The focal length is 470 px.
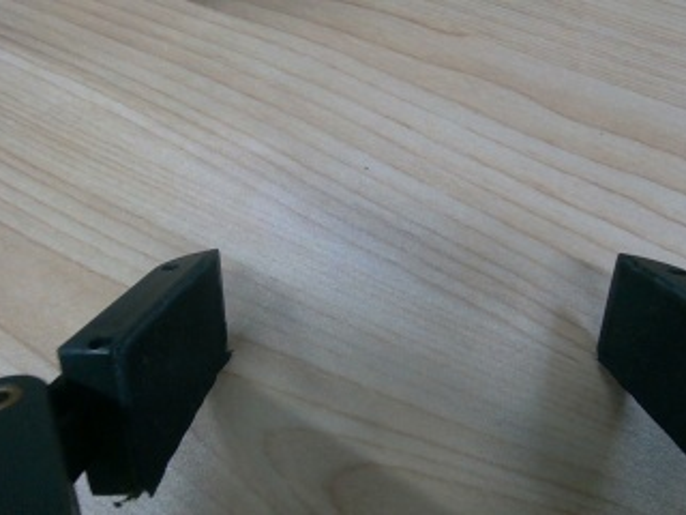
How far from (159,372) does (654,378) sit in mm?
78

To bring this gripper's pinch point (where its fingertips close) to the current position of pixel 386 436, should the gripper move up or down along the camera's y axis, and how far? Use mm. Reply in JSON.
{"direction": "down", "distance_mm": 29}

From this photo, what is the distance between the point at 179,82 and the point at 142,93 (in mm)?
11

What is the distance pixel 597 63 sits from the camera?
0.138 meters

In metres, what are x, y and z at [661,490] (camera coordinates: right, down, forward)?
(0.061, 0.044, 0.085)

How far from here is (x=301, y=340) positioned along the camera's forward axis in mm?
102

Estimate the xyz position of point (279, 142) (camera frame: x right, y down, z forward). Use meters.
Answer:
(-0.017, -0.031, 0.128)

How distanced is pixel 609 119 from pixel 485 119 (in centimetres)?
3.5

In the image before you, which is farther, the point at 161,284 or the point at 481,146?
the point at 481,146

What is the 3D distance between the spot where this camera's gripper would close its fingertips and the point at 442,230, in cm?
1.7

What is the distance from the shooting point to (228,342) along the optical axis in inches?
4.05

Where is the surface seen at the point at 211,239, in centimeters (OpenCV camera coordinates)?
(-3.2, -0.4, 11.5)

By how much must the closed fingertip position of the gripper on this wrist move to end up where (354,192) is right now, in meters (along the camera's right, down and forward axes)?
(-0.011, -0.023, 0.008)

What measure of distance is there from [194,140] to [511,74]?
0.310 feet

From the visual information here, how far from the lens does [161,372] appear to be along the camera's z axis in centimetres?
6.8

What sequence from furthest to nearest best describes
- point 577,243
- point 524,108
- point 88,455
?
point 524,108, point 577,243, point 88,455

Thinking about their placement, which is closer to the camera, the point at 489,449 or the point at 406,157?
the point at 489,449

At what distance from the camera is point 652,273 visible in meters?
0.074

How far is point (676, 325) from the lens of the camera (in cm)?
6.9

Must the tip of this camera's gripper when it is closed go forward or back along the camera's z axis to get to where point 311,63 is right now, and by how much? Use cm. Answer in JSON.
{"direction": "forward", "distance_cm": 3.0}

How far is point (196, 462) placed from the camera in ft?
0.301

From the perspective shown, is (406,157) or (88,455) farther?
(406,157)

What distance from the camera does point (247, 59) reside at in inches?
5.67

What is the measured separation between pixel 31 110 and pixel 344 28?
0.315 feet

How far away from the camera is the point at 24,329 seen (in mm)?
107

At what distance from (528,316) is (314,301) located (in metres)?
0.048

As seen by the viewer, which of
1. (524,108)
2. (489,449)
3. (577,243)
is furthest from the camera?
(524,108)
